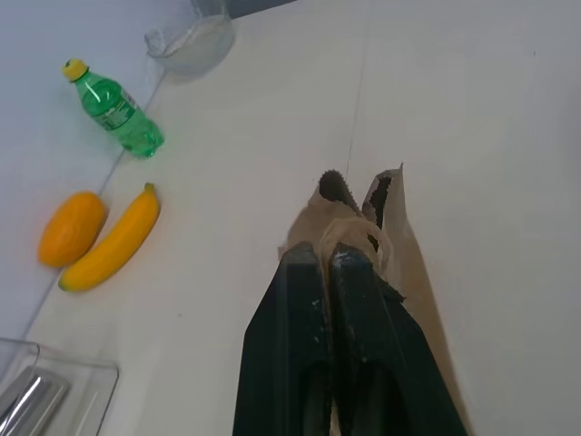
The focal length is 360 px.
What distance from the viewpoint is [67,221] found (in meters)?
0.470

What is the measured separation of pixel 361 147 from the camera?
0.405 metres

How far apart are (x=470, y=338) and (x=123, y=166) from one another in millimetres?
541

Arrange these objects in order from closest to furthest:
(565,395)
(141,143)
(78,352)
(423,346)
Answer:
1. (423,346)
2. (565,395)
3. (78,352)
4. (141,143)

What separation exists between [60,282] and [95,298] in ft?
0.175

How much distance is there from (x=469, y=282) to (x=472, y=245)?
3.3 centimetres

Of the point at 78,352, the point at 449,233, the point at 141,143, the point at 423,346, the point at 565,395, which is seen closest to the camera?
the point at 423,346

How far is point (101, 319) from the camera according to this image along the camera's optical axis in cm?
41.8

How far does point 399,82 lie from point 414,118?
0.221 feet

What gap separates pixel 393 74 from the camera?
44.8cm

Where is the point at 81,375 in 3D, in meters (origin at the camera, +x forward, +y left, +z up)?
(0.372, 0.218, -0.165)

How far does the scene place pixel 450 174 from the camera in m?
0.343

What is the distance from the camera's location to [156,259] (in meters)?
0.437

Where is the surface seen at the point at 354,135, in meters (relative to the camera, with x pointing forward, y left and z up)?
(0.419, -0.075, 0.096)

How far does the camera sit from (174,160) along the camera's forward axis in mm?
535

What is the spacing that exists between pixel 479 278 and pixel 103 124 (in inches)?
19.90

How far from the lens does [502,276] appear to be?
280mm

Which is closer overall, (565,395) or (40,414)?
(565,395)

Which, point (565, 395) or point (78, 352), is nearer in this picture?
point (565, 395)

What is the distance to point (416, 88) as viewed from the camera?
42.0 centimetres

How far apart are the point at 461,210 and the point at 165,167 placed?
40.5 cm

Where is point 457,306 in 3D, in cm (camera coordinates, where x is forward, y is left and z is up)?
(28.0, -13.1, -6.9)

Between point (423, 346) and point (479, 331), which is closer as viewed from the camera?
point (423, 346)
